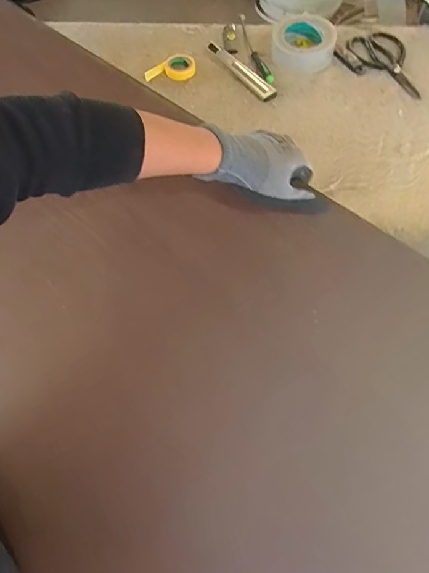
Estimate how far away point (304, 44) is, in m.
0.830
